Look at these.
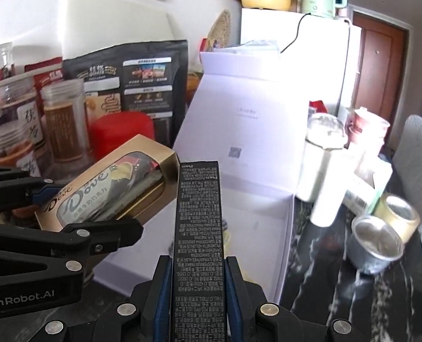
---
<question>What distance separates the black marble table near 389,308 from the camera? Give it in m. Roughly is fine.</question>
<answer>Seen from the camera, the black marble table near 389,308 lies at a depth of 0.23 m.</answer>
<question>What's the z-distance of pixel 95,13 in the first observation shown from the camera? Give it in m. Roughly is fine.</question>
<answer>Pixel 95,13 in the first observation shown has a depth from the camera of 0.41 m.</answer>
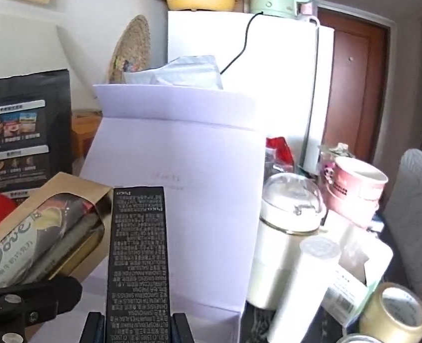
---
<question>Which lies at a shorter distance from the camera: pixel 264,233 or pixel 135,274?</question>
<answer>Of pixel 264,233 and pixel 135,274, nearest the camera position is pixel 135,274.</answer>
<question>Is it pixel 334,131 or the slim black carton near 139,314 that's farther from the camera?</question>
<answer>Ranking pixel 334,131 and the slim black carton near 139,314 by depth, the farther comes out as pixel 334,131.</answer>
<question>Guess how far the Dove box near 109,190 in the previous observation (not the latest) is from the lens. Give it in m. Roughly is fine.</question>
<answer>The Dove box near 109,190 in the previous observation (not the latest) has a depth from the camera of 0.13 m.</answer>
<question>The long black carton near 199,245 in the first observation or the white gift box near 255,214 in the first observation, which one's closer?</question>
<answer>Of the two, the white gift box near 255,214 in the first observation and the long black carton near 199,245 in the first observation, the one nearest the camera is the long black carton.</answer>
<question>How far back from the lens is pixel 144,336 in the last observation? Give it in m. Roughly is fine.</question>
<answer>The camera sees pixel 144,336 in the last observation at a depth of 0.10 m.</answer>
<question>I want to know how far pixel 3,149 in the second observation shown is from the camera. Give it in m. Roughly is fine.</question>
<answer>Pixel 3,149 in the second observation shown appears at a camera distance of 0.30 m.</answer>
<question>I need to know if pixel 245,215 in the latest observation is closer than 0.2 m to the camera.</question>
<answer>No.</answer>
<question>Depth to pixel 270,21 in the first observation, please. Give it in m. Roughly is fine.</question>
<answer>From the lens, pixel 270,21 in the first observation is about 0.85 m away.</answer>
